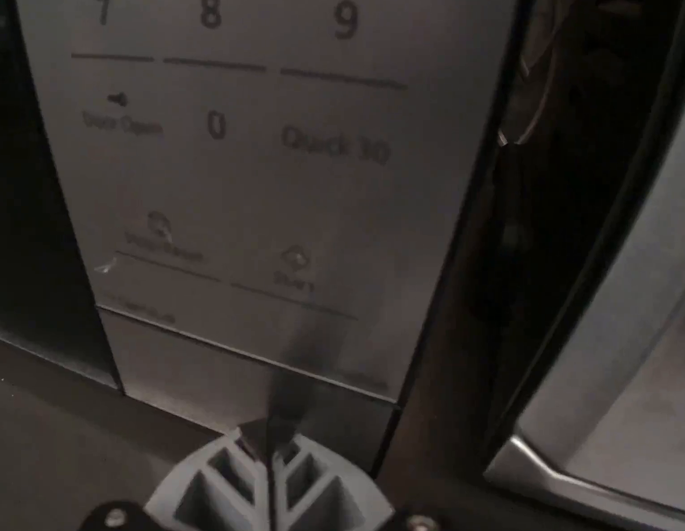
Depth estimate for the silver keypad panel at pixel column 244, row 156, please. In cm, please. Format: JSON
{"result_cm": 7.4}

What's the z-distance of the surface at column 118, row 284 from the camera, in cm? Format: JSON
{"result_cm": 10.3}

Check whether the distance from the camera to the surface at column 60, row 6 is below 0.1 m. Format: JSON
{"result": true}

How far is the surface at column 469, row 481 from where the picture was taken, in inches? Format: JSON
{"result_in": 5.7}

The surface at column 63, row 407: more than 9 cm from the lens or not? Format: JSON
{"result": true}

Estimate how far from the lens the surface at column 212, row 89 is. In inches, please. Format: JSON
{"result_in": 2.7}

